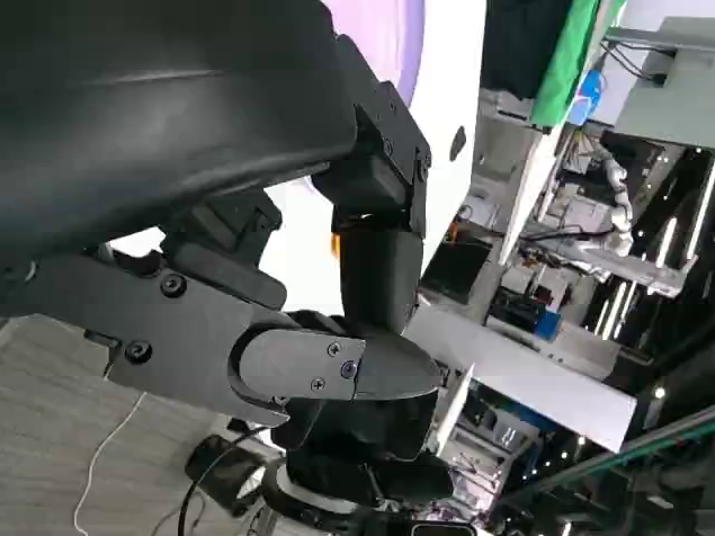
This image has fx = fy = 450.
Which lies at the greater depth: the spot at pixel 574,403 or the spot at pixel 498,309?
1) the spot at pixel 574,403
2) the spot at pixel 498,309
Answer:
2
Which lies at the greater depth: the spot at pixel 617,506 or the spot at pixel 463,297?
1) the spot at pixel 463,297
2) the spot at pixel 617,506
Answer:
2
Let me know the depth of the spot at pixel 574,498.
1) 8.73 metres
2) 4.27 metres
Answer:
2
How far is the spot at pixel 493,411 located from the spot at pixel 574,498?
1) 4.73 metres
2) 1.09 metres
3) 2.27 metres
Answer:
2
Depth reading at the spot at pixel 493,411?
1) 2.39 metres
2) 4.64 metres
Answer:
2
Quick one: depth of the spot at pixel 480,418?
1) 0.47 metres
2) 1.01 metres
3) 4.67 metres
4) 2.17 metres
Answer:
3
